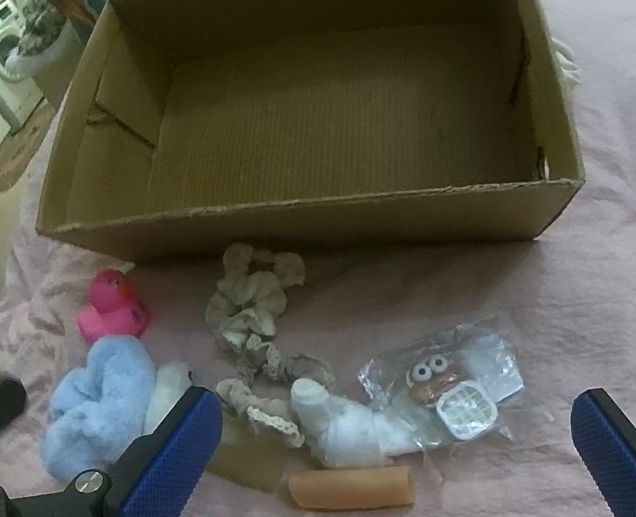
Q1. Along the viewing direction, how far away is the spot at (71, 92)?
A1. About 0.227 m

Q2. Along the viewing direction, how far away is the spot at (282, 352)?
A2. About 0.214 m

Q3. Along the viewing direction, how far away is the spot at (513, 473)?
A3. About 0.137 m

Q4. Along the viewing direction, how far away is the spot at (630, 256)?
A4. About 0.177 m

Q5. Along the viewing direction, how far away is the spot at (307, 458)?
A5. About 0.168 m

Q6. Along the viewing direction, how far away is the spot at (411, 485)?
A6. About 0.146 m

